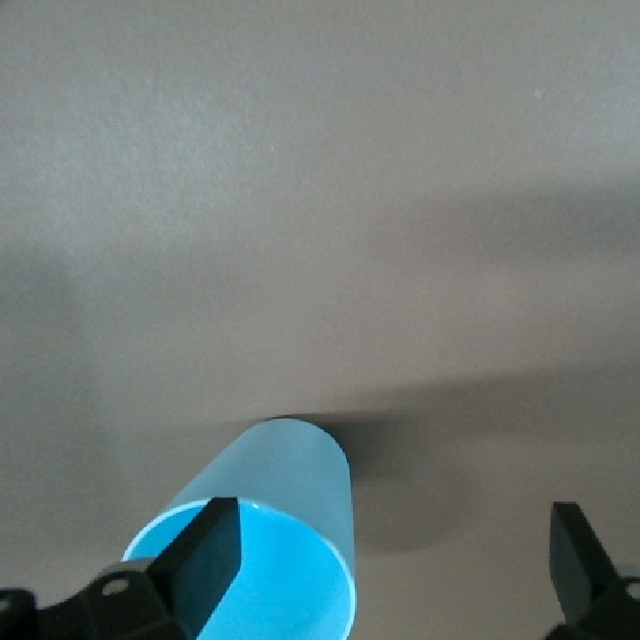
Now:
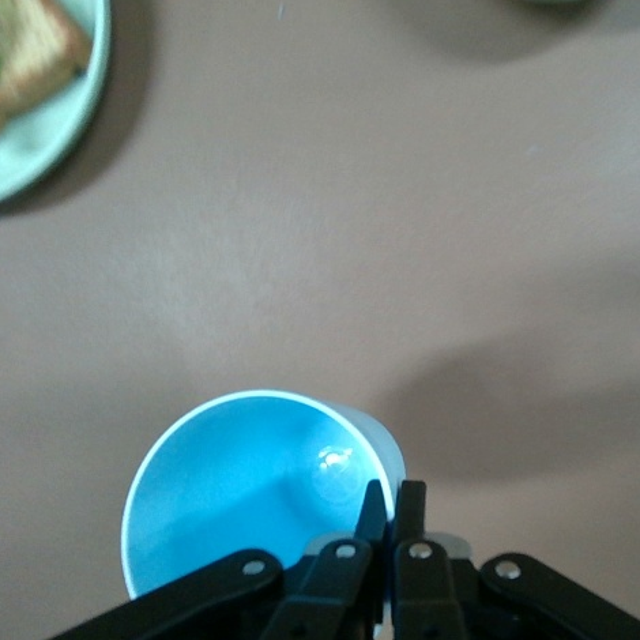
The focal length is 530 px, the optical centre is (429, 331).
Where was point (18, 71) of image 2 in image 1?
out of view
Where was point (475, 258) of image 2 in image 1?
[451, 220]
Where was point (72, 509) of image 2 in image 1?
out of view
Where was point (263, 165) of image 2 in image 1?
[190, 60]
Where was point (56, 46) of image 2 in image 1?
out of view
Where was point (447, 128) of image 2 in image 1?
[437, 49]
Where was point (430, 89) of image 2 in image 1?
out of view
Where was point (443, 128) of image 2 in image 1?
[432, 48]
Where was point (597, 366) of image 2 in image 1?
[571, 363]
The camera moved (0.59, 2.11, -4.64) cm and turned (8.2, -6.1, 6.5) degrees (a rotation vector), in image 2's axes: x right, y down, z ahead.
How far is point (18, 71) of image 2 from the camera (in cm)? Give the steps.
Same point in image 1: out of view, so can't triangulate
Depth by eye ≈ 24.9 cm
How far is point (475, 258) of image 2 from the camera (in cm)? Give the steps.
Same point in image 1: (451, 220)
Lens distortion: small
Without the rotation = (451, 220) rotated by (-8.2, 6.1, -6.5) degrees = (499, 292)
Parallax in y = 292 - 258 = 34 px
Pixels from centre = 292 - 331 = -39 px
Depth = (focal length × move down - pixels from centre × move ahead) / parallax = (530 × 2.11 - (-39) × (-4.64)) / 34 = (1118.3 - 180.96) / 34 = 937.34 / 34 = 27.6 cm
